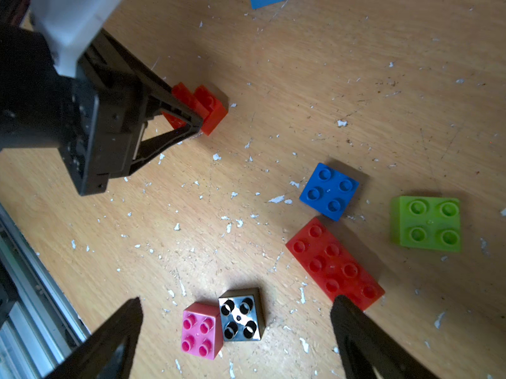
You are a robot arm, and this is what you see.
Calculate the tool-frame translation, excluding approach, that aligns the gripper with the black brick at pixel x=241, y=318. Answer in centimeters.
0.8 cm right; 7.4 cm down
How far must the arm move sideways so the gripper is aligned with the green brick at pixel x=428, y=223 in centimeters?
12.7 cm right
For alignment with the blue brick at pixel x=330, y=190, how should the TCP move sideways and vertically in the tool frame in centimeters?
7.3 cm right; 1.5 cm up
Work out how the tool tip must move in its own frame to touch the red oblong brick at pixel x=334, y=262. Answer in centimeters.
7.4 cm right; 2.5 cm down; 5.2 cm forward
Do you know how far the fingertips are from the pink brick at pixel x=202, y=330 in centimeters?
10.2 cm
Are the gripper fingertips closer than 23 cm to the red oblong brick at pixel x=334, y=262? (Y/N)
Y
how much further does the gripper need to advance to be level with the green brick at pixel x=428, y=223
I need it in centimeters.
5.2 cm
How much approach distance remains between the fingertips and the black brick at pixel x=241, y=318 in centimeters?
4.6 cm
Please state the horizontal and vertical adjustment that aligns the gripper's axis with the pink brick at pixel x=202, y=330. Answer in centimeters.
2.4 cm left; 8.8 cm down
